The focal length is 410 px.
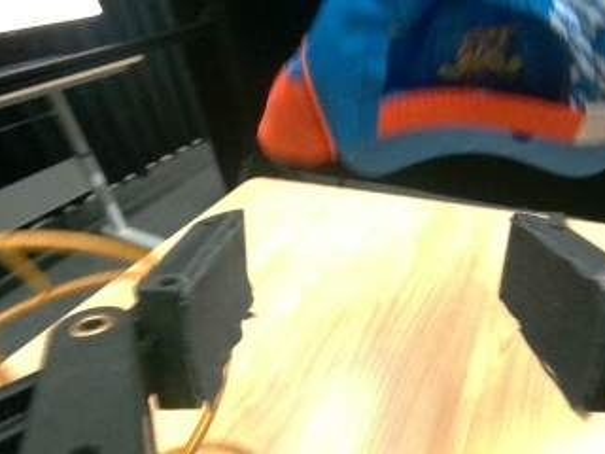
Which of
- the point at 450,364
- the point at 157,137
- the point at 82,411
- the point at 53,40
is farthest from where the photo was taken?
the point at 157,137

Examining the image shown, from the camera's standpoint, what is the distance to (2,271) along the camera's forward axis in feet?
5.989

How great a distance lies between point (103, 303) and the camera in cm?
52.3

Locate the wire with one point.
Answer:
[33, 241]

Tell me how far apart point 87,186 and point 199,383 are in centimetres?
192.9

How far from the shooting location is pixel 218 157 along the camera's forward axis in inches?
65.24

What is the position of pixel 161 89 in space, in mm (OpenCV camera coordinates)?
(-811, -796, 2458)

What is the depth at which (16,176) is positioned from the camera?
1876 mm

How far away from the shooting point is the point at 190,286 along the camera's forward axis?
72mm

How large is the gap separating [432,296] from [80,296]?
5.011 ft

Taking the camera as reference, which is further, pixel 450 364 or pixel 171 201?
pixel 171 201

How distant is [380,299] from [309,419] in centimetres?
15.2

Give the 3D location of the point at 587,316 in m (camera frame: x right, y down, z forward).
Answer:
(0.051, 0.016, 0.069)

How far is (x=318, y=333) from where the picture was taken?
1.375ft

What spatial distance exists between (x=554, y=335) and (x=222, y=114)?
5.301ft

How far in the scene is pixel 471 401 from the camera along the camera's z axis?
1.062 feet

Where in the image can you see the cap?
(505, 86)

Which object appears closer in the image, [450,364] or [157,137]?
[450,364]

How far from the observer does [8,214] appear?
5.156 feet
